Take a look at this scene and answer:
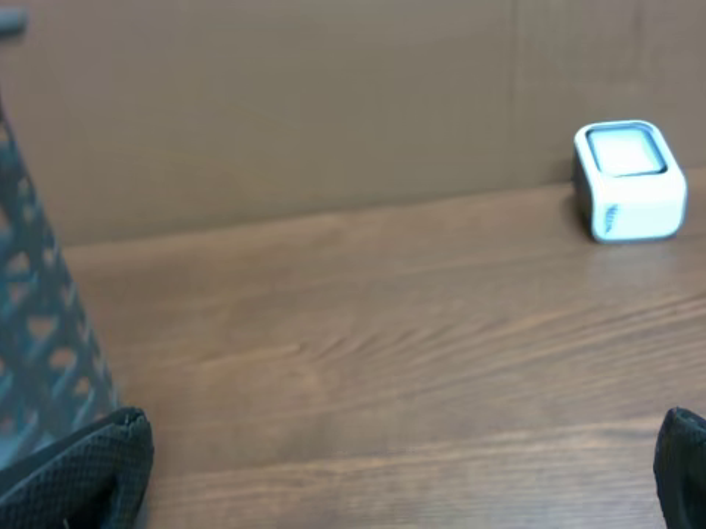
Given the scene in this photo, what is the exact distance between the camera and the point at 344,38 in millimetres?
545

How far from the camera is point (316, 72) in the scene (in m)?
0.566

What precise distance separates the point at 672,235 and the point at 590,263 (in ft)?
0.352

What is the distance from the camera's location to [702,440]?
0.077 m

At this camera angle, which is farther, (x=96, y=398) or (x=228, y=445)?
(x=228, y=445)

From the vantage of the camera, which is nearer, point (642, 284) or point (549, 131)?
point (642, 284)

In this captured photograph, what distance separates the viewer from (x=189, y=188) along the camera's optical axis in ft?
2.130

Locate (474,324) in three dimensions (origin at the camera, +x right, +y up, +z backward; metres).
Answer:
(0.108, -0.053, -0.414)

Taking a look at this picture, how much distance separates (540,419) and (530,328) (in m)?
0.096

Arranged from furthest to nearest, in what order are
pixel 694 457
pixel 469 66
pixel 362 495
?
pixel 469 66 → pixel 362 495 → pixel 694 457

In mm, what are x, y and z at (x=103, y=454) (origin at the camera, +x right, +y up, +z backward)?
(-43, -33, -87)

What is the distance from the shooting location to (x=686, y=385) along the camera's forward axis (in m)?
0.321

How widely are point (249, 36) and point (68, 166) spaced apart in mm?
293

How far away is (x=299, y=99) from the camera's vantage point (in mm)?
583

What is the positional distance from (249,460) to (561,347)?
0.252 metres

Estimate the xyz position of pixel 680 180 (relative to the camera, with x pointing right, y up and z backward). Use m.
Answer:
(0.330, 0.085, -0.450)

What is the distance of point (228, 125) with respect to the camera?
0.604m

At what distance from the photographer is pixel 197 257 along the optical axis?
598 millimetres

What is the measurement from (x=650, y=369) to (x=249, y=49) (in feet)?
1.703

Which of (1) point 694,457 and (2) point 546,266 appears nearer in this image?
(1) point 694,457

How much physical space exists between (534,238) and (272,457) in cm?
35.3

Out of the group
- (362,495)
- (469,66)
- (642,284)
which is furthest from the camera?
(469,66)

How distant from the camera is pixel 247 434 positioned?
1.165 ft
